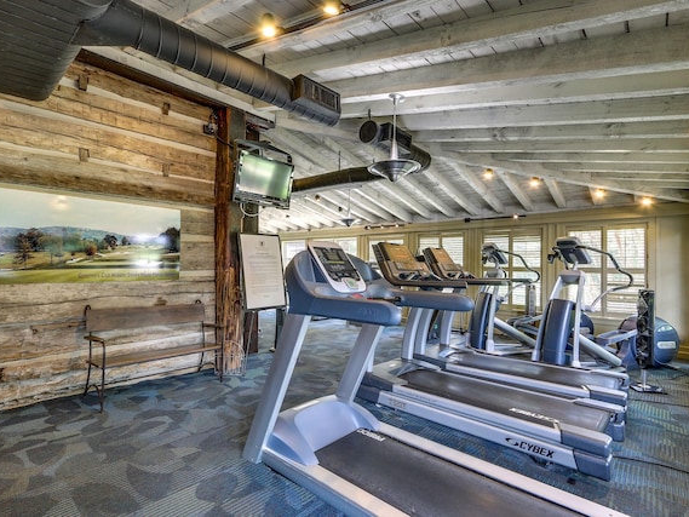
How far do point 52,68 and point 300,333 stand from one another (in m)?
2.53

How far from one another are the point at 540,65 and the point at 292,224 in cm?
964

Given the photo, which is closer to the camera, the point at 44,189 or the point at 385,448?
the point at 385,448

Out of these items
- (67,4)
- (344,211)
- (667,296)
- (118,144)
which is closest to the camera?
(67,4)

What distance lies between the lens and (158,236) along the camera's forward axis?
14.0ft

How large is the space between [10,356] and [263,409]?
265 cm

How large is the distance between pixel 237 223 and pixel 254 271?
2.20ft

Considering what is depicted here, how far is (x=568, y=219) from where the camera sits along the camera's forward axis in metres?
7.72

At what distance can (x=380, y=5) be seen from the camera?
2542mm

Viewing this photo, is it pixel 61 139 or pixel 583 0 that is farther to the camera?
pixel 61 139

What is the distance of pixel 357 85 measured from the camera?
385 cm

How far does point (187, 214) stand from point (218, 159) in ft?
2.74

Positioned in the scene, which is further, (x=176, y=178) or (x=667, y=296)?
(x=667, y=296)

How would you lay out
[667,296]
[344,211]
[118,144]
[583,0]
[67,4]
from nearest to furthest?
1. [67,4]
2. [583,0]
3. [118,144]
4. [667,296]
5. [344,211]

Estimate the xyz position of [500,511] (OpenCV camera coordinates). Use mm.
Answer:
(789, 1283, 1947)

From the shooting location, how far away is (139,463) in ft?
8.27

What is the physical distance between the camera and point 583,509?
6.41 ft

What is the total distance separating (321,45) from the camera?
11.1 feet

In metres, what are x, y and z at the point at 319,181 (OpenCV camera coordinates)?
(-0.46, -1.37, 6.70)

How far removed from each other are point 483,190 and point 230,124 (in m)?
4.72

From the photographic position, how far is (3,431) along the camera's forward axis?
2.91 metres

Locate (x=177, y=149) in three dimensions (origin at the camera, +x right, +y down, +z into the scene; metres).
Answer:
(-1.99, -1.29, 4.44)

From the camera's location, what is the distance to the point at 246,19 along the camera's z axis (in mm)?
3033
